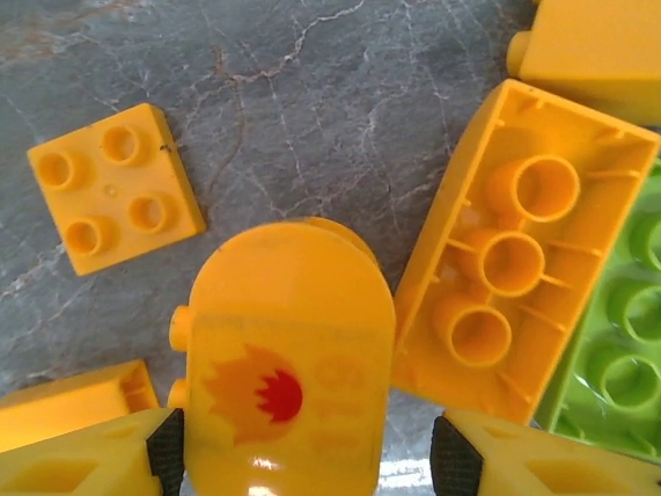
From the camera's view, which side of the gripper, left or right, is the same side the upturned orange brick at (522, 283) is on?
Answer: Right.
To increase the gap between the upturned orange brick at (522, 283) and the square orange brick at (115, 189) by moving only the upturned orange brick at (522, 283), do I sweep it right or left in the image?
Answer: Right.
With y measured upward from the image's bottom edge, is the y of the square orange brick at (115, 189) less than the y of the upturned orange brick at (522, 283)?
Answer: No.
